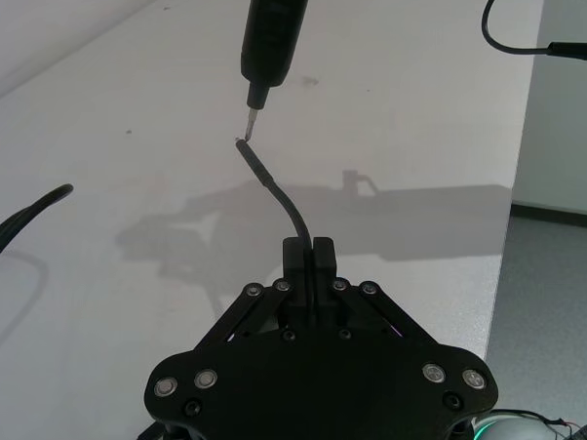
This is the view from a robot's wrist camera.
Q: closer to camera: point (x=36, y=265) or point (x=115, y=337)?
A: point (x=115, y=337)
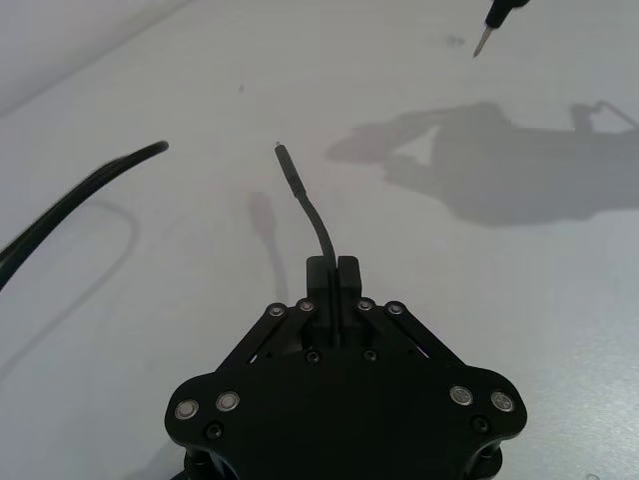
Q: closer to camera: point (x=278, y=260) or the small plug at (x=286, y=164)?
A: point (x=278, y=260)
